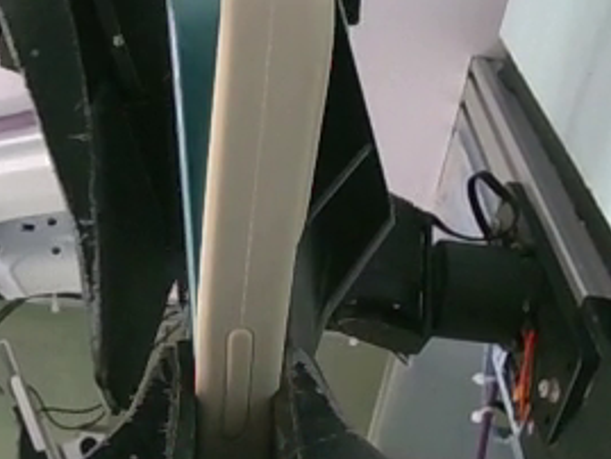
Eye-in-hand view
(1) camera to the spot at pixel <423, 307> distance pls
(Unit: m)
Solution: ~0.536 m
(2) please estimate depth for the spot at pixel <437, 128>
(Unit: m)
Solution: ~0.847 m
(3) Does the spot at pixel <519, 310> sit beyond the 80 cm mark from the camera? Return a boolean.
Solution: false
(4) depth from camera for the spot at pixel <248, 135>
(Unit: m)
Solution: ~0.096 m
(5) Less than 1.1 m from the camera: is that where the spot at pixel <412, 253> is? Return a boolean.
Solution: true
